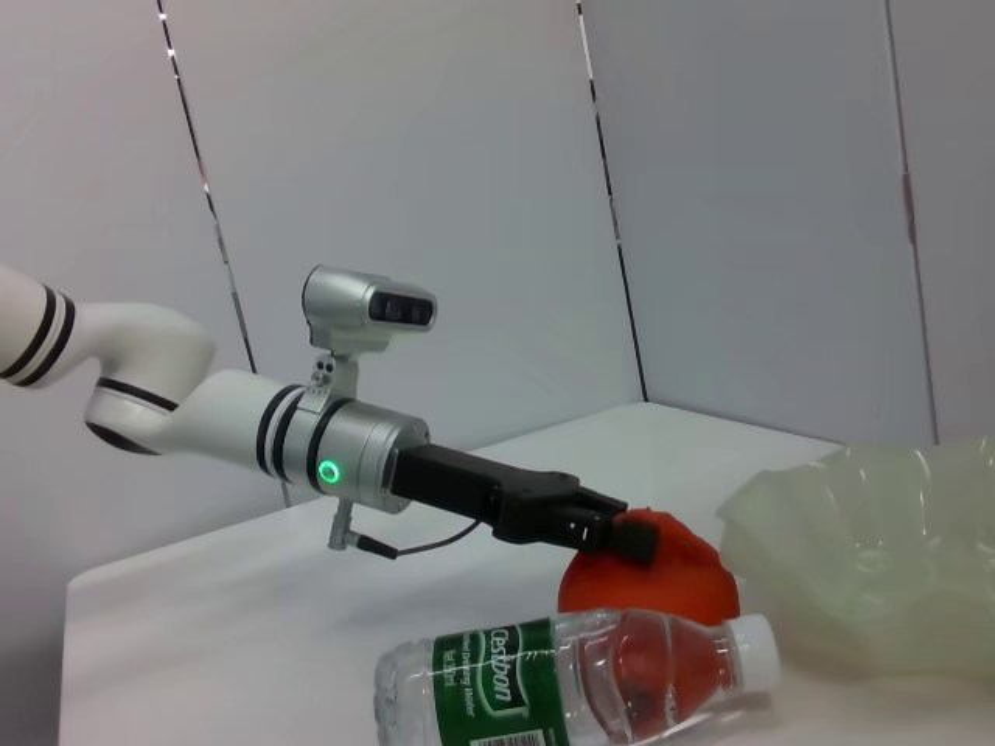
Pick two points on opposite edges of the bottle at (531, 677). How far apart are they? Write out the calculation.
True span ≈ 17.1 cm
Edge pixels: (375, 677), (778, 677)
Apparent span = 778 − 375 = 403 px
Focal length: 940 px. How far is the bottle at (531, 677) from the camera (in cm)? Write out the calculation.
Distance = focal length × true span ÷ apparent span = 940 × 17.1 ÷ 403 = 39.9 cm
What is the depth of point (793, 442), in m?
0.81
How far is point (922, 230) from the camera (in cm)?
63.8
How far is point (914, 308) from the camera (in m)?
0.67
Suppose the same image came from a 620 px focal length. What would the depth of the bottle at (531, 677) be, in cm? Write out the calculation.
Distance = focal length × true span ÷ apparent span = 620 × 17.1 ÷ 403 = 26.3 cm
